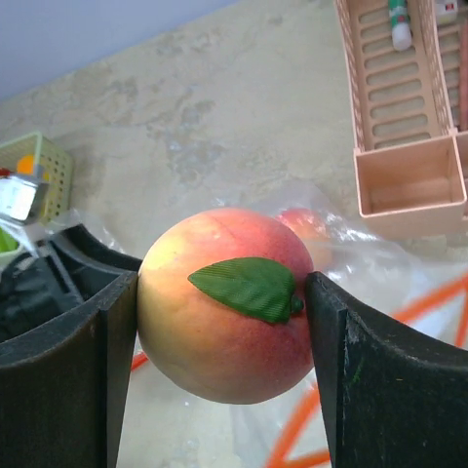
**Which way, right or left, would the peach-coloured toy fruit at (303, 221) travel in the picture if someone kicked it straight away from the peach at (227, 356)?**
right

**With y growing downward, would a filter keeping objects whose y is greater than the y of the peach keep the peach-coloured toy fruit at (303, 221)?**
no

**If you cropped rows off the bottom of the photo one at a time, which of the peach or the peach-coloured toy fruit at (303, 221) would disappear first?**
the peach

**Coming at the peach from the same side as the peach-coloured toy fruit at (303, 221): is that the right or left in the camera image?**
right

**Relative to the peach-coloured toy fruit at (303, 221), does the green leaf belong to the background or the foreground of the shot?**
the foreground

